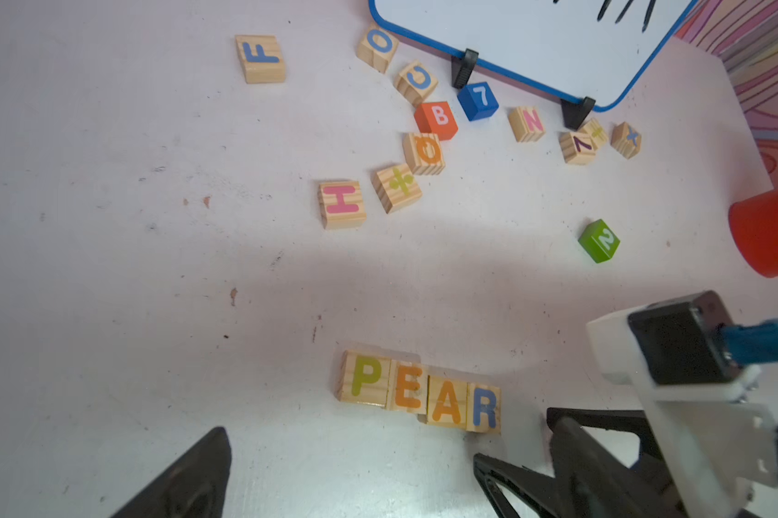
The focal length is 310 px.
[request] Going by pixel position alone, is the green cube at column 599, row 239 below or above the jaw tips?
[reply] above
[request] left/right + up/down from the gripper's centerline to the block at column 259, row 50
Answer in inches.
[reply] 3.5 left and 4.8 up
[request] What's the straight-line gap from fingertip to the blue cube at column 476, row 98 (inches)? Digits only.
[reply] 12.0
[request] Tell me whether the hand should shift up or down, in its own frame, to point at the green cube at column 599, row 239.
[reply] down
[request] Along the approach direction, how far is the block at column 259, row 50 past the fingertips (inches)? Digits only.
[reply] 8.4
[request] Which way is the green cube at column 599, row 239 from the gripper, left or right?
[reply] right
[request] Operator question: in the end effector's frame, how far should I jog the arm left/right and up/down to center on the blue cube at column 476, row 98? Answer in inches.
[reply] 3.8 right and 3.6 up
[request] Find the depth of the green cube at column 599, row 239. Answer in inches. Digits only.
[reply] 11.9
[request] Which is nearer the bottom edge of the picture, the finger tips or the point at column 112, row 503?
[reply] the point at column 112, row 503
